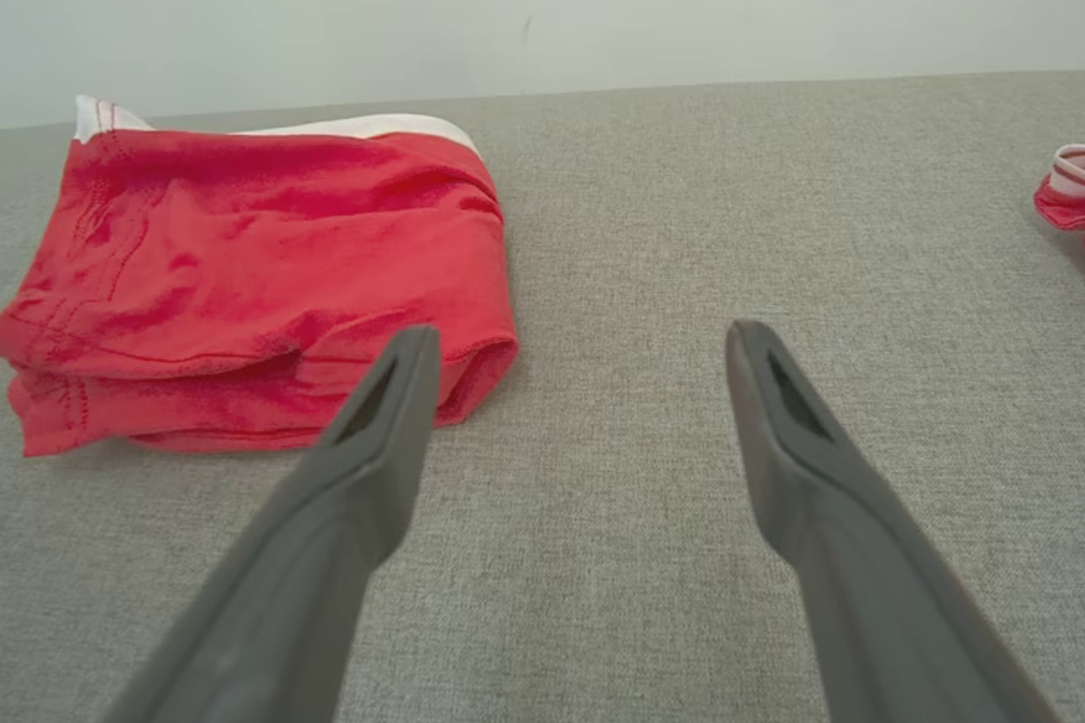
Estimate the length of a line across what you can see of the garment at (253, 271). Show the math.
Physical size: about 15.8 cm
Endpoints: (25, 278), (505, 264)
Apparent size = sqrt((505 - 25)^2 + (278 - 264)^2) = 480 px
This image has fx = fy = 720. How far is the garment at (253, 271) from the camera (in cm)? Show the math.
Distance = focal length * physical size / apparent size = 720 * 15.8 / 480 = 23.7 cm
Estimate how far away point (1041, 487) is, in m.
0.20
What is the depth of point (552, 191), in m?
0.33
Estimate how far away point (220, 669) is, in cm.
6.0
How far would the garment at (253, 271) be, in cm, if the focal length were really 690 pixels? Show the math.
Distance = focal length * physical size / apparent size = 690 * 15.8 / 480 = 22.7 cm
